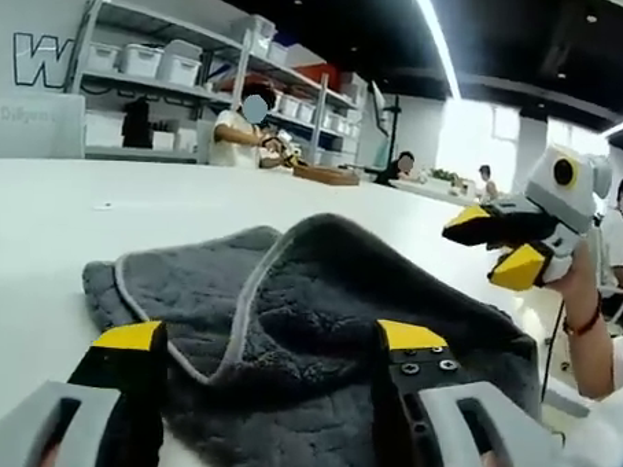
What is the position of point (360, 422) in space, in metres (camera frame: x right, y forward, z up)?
(0.030, 0.133, -0.103)

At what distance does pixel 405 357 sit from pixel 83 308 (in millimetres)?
239

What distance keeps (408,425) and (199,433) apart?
11.1 cm

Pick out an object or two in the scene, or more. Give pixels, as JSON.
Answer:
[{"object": "grey towel", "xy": [303, 322]}]

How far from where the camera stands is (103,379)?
0.196 feet

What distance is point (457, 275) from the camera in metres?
0.43

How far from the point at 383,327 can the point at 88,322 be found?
20.9 centimetres

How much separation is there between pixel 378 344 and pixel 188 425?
0.339ft

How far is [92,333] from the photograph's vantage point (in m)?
0.16

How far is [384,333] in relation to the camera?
102 millimetres

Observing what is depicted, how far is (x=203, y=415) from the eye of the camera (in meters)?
0.12

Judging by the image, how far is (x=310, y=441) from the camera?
119 mm

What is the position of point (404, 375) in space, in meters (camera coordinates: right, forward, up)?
(0.028, 0.074, -0.041)

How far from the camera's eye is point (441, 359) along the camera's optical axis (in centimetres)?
8.0

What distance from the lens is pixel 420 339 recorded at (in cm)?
9.4

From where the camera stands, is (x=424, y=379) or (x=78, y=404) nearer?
(x=78, y=404)
